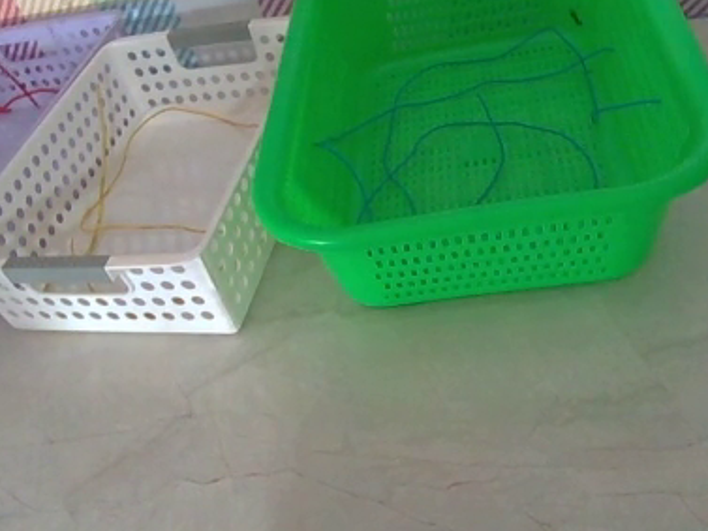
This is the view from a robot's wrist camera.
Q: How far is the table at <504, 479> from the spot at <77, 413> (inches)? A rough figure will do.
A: Approximately 11 in.
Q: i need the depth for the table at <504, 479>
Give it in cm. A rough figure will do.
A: Approximately 38 cm.
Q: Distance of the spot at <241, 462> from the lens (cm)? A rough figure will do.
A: Approximately 42 cm.
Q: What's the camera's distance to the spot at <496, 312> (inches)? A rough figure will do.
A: Approximately 18 in.
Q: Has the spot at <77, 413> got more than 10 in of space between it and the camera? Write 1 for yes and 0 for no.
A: 1
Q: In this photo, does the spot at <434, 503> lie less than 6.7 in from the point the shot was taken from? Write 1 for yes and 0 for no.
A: 0
